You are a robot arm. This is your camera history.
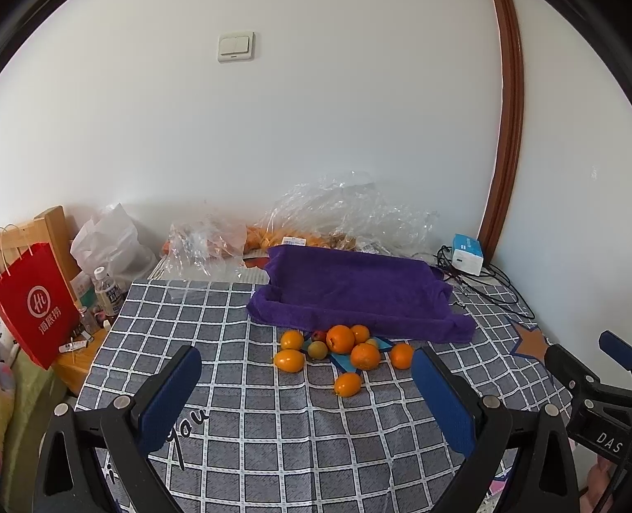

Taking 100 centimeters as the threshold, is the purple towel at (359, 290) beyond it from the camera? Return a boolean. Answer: False
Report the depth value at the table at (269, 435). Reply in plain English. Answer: Roughly 22.6 centimeters.
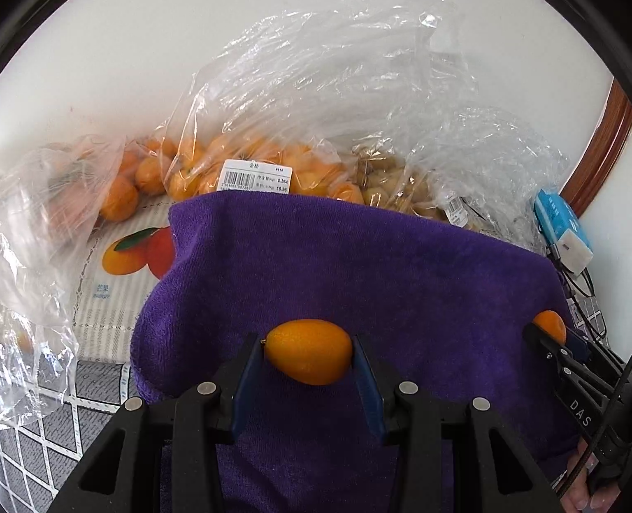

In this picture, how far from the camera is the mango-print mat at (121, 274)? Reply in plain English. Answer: The depth is 14.6 centimeters.
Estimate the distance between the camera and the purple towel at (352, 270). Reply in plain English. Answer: It's roughly 16.9 centimeters from the lens.
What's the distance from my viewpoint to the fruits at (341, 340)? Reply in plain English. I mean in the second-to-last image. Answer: The camera is 33.7 centimeters from the fruits at (341, 340).
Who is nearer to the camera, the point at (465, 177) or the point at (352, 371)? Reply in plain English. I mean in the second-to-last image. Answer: The point at (352, 371), it seems.
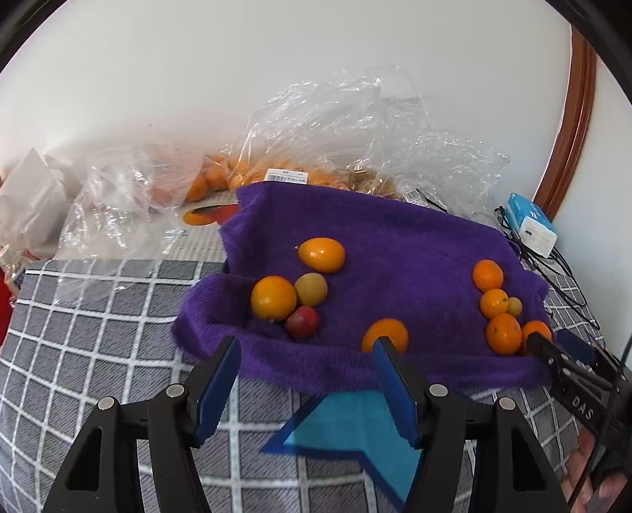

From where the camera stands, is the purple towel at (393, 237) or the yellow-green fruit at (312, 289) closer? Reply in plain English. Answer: Looks like the yellow-green fruit.
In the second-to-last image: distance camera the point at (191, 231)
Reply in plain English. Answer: The camera is 13.5 centimeters from the point at (191, 231).
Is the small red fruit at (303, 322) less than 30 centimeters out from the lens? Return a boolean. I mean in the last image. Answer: True
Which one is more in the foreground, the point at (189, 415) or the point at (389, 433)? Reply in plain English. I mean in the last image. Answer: I'd say the point at (189, 415).
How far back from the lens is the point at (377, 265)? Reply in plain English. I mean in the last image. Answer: Roughly 24.7 centimeters.
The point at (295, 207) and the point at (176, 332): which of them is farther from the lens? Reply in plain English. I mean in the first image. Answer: I'd go with the point at (295, 207).
